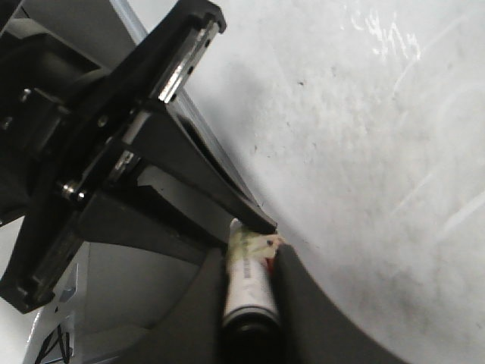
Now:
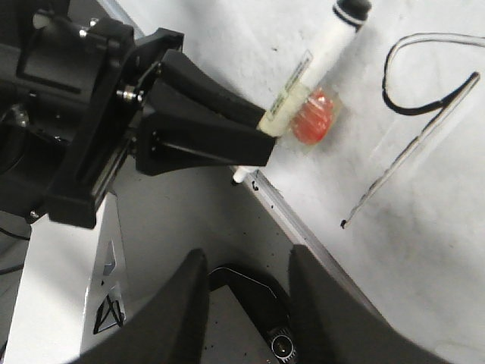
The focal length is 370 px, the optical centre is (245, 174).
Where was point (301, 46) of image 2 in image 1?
[331, 83]
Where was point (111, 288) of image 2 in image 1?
[64, 317]
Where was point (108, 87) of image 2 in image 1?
moved
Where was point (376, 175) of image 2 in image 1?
[397, 232]
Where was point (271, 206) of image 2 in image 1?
hidden
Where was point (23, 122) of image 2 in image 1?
moved
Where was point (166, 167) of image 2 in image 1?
moved
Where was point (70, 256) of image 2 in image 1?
hidden
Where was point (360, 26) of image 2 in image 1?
moved
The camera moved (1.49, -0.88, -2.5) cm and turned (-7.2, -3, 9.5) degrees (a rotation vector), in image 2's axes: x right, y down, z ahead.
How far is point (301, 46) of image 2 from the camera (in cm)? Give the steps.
In image 1: (331, 83)
Lens distortion: small
With the camera's turn undone = (331, 83) rotated by (7.2, 3, -9.5) degrees = (335, 15)
Shift in x = 335 − 301 = 34 px
Pixels from centre = 335 − 245 = 90 px
Depth = (focal length × move right − pixels from centre × move ahead) / shift = (370 × 1.49 − 90 × (-2.5)) / 34 = (551.3 − (-225)) / 34 = 776.3 / 34 = 22.8 cm
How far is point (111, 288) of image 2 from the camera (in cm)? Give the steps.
In image 1: (64, 317)
Lens distortion: small
With the camera's turn undone = (64, 317) rotated by (7.2, 3, -9.5) degrees = (115, 288)
Shift in x = 115 − 111 = 4 px, too small to triangulate
Depth ≈ 51.1 cm
